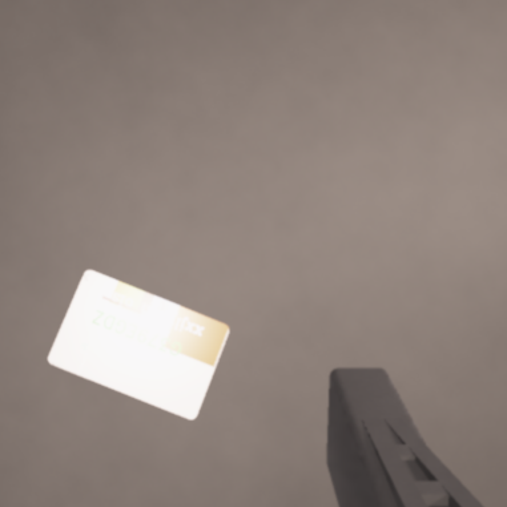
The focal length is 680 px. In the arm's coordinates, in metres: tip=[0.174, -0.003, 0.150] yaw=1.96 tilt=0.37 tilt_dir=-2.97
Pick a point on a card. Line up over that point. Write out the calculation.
Card: pixel (139, 345)
Where the gripper would land: (156, 343)
Offset right in the image ≈ -0.010 m
Offset up in the image ≈ -0.001 m
Image right, in the arm's axes = (cos(yaw), sin(yaw)) = (cos(1.96), sin(1.96)) = (-0.379, 0.925)
Image up, in the arm's axes = (-sin(yaw), cos(yaw)) = (-0.925, -0.379)
Move = offset right × image right + offset up × image up = -0.010 × (-0.379, 0.925) + (-0.001) × (-0.925, -0.379) = (0.005, -0.009) m
Goal = tip + move = (0.174, -0.003) + (0.005, -0.009) = (0.179, -0.012) m
Distance to move = √(0.005² + (-0.009)²) = 0.010 m
Already lined up (within 0.02 m)? 0.010 < 0.02, so yes
